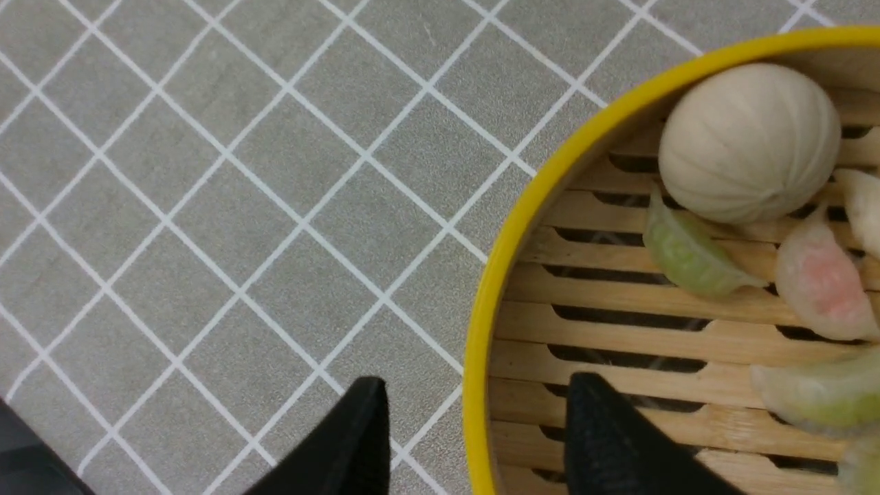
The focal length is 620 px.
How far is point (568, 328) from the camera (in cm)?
22.4
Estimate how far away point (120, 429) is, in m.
0.274
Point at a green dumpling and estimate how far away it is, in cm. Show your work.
Position in the image: (691, 260)
Opposite edges: (671, 280), (709, 237)
Span in pixels = √((709 - 671)² + (280 - 237)²) = 57 px
Physical span ≈ 1.9 cm
Distance = focal length · physical span / span in pixels = 620 · 1.9 / 57 = 20.7 cm
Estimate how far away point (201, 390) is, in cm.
27.0
